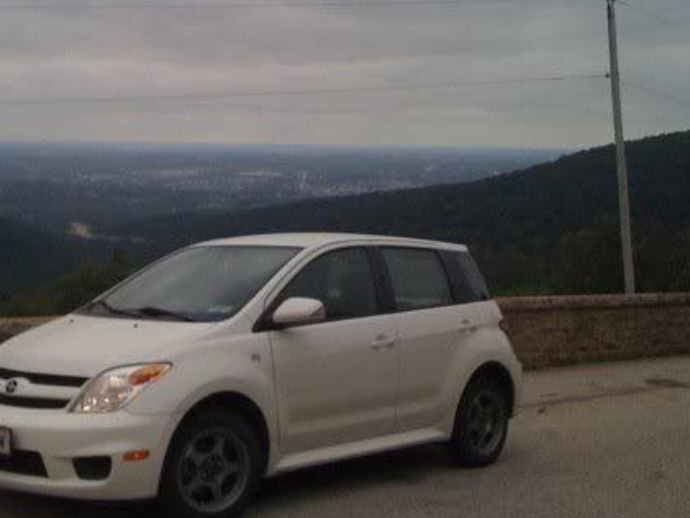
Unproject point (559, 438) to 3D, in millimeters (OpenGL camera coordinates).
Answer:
(1819, -1521, -9786)

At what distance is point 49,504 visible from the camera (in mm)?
6622

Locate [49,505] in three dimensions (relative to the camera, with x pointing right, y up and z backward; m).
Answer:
(-1.71, -1.43, -6.59)

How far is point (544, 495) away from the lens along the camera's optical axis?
24.3 ft

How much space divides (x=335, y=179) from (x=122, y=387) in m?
55.5

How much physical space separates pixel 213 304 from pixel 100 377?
3.39ft

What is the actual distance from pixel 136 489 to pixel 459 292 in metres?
3.28

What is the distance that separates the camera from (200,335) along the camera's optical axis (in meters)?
6.36

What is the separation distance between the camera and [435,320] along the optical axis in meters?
7.95

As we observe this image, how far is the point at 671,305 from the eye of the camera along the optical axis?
1897cm

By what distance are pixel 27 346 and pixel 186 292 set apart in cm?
106

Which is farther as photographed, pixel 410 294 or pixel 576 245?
pixel 576 245

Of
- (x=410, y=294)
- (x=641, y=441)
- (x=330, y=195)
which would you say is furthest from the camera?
(x=330, y=195)

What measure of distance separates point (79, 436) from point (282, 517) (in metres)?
1.40

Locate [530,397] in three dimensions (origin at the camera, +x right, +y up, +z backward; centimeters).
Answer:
(202, -151, -1259)

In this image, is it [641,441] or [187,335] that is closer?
[187,335]

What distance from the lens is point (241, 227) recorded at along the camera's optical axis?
1619 inches

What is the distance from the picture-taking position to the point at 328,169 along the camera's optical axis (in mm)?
70702

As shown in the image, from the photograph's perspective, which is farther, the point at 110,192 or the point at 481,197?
the point at 110,192

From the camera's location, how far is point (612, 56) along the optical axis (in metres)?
33.1

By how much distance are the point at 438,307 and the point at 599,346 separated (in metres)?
9.43

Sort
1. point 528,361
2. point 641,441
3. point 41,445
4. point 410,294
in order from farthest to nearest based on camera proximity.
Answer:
1. point 528,361
2. point 641,441
3. point 410,294
4. point 41,445

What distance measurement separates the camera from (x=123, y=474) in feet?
19.2
